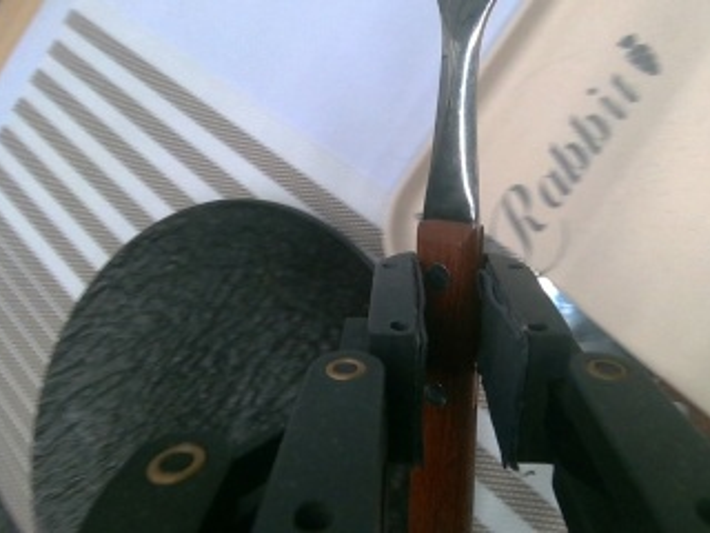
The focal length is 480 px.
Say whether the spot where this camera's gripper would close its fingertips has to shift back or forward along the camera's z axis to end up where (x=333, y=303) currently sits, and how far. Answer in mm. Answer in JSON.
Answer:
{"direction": "forward", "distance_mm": 88}

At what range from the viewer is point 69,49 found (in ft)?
1.08

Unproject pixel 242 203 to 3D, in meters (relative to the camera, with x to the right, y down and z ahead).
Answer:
(-0.049, -0.028, 0.220)

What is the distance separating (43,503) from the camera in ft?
0.80

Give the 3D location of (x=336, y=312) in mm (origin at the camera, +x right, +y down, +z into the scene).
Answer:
(-7, 19, 200)

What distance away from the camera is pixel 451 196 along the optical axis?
3.74 inches

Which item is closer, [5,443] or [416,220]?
[416,220]

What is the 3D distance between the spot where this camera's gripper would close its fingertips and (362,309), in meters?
0.08

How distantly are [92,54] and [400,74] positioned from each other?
0.21 meters

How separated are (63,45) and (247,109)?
0.538 feet

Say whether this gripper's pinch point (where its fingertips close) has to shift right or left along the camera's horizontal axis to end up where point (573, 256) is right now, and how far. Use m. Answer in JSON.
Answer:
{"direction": "right", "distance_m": 0.063}

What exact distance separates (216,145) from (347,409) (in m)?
0.23

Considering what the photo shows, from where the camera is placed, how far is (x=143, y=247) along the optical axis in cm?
24.3

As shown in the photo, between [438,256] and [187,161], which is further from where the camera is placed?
[187,161]

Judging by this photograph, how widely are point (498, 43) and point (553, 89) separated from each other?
0.03 meters

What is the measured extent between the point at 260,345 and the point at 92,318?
94 millimetres

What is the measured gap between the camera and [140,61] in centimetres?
29.9

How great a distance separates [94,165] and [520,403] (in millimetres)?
303

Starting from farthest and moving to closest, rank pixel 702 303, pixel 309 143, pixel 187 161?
pixel 187 161
pixel 309 143
pixel 702 303

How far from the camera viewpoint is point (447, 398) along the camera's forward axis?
0.10 meters

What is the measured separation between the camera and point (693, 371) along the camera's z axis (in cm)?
15.3

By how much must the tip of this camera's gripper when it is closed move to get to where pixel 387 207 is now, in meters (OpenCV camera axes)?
(-0.007, -0.032, 0.087)

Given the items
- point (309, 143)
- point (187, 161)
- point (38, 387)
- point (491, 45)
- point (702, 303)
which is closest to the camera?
point (702, 303)

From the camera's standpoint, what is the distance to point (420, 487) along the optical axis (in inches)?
3.91

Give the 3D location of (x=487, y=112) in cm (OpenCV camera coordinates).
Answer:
(5.6, -6.5, 19.7)

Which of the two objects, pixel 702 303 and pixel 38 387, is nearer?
pixel 702 303

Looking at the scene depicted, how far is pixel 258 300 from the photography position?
221 mm
